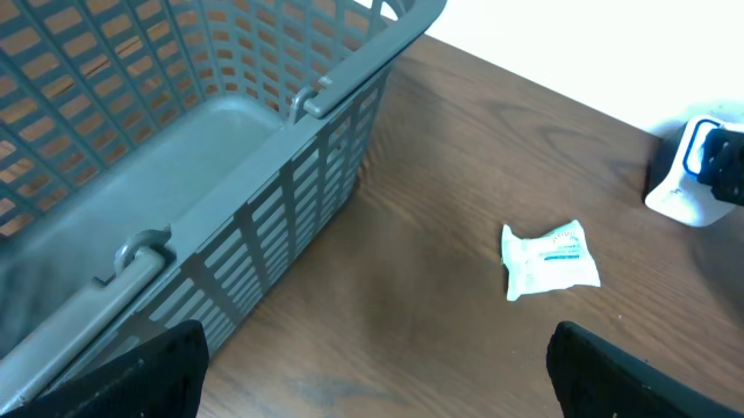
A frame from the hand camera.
sideways move to the packet:
0.200 m right.
camera range to the packet:
0.432 m.
tool tip to the grey basket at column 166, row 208:
0.405 m.
